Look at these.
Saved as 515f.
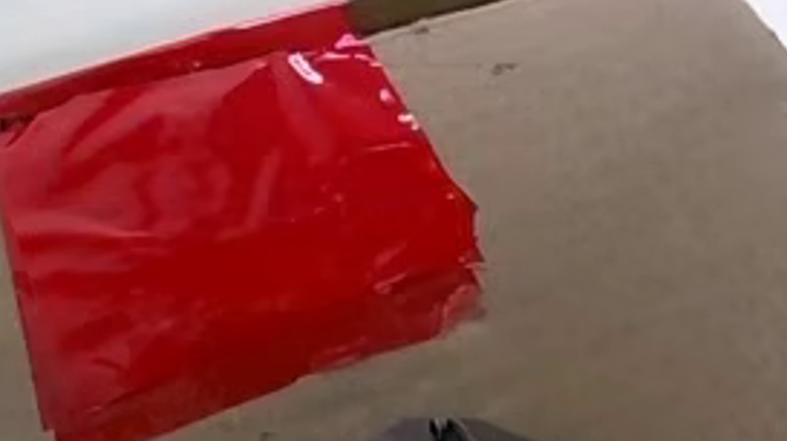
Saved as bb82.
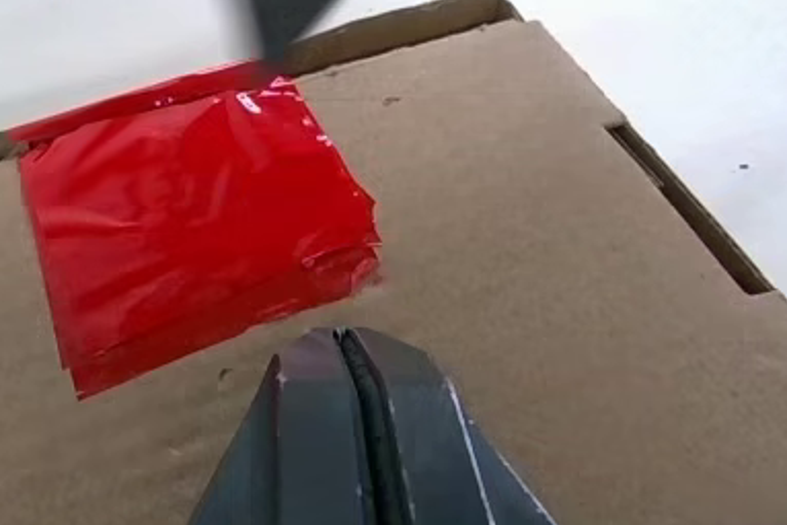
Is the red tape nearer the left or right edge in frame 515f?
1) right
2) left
2
